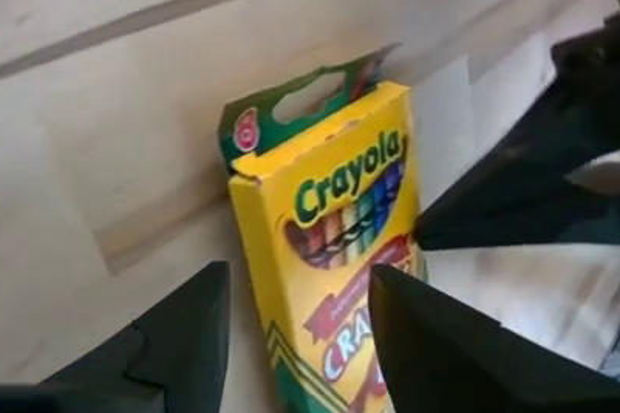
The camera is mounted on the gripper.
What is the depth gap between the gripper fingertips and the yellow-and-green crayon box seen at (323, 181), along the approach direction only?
Around 0.9in

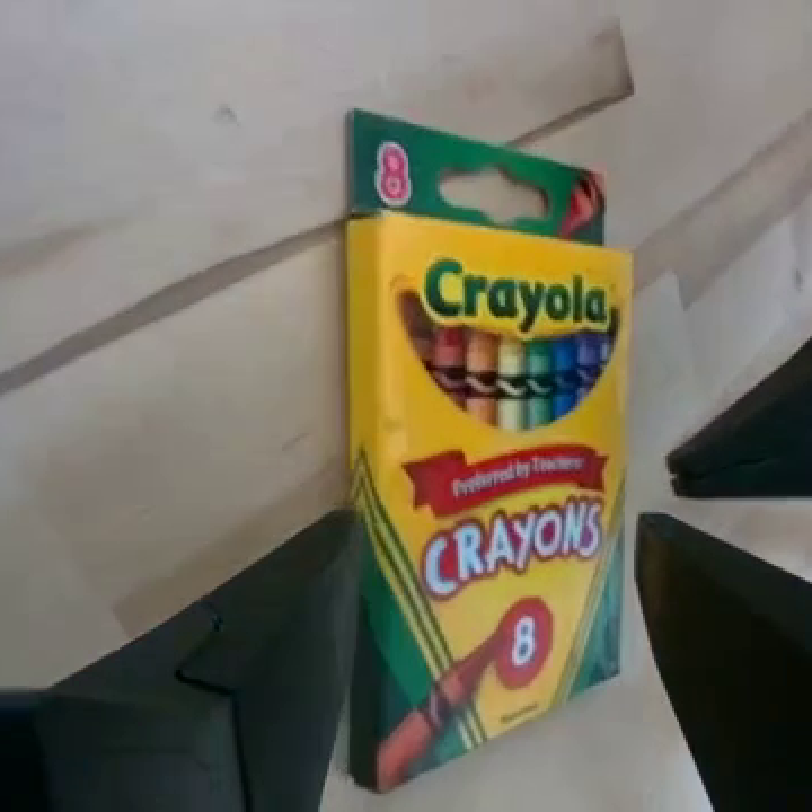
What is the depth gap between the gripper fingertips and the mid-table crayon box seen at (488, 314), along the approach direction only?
Around 1.3in

